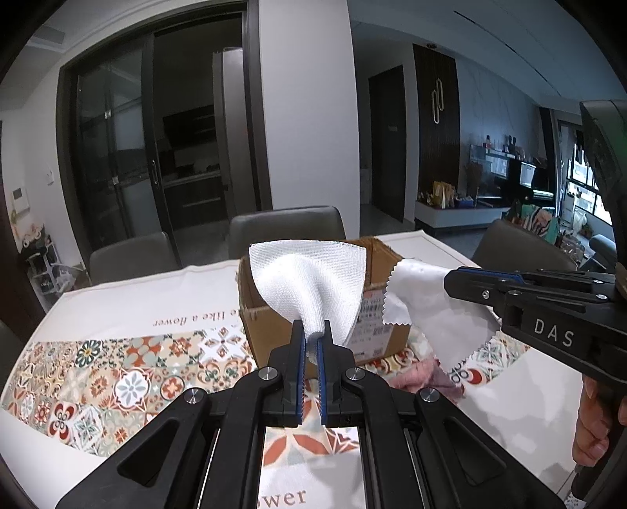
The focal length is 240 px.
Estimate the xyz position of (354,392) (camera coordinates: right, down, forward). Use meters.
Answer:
(0.014, 0.042, 0.071)

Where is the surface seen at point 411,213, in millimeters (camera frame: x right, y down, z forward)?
(1206, -637, 2666)

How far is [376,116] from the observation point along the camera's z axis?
288.7 cm

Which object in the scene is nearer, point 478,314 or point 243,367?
point 478,314

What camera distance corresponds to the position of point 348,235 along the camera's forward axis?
1.661m

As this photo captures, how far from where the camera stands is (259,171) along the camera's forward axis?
52.31 inches

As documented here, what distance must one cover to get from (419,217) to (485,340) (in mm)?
2657

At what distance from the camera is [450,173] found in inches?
94.62

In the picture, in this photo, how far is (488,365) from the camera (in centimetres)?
30.0

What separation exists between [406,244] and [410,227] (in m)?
2.208

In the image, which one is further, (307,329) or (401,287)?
(401,287)

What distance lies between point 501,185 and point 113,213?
4.486 metres

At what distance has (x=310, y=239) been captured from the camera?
749mm

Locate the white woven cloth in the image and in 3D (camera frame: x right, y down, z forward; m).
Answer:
(309,289), at (-0.001, 0.013, 0.131)

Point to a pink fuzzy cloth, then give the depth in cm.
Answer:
(423,376), 26.1 cm

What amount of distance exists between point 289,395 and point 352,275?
92 millimetres

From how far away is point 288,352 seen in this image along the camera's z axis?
9.3 cm

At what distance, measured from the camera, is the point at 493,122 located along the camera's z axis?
2.115 m

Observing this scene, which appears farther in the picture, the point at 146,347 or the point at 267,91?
the point at 267,91
